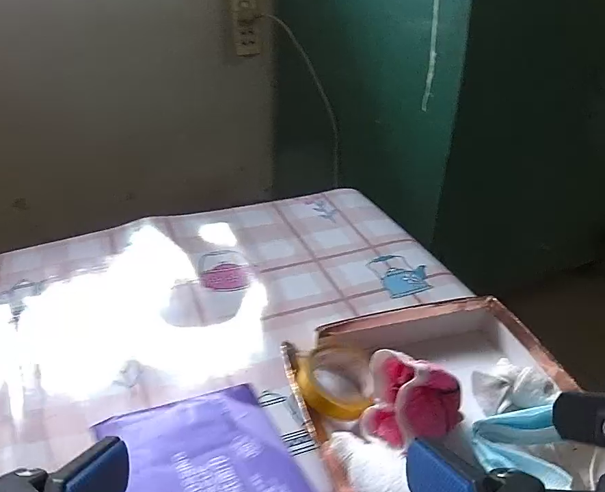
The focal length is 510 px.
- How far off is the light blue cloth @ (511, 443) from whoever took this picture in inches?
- 11.8 in
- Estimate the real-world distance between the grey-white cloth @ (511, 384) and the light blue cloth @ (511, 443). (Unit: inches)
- 1.7 in
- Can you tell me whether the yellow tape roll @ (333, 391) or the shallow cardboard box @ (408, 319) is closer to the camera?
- The yellow tape roll
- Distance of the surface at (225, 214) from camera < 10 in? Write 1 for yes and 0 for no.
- 0
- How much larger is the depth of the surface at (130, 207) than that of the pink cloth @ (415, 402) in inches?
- 33.2 in
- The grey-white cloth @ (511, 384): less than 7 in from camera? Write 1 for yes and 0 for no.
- 0
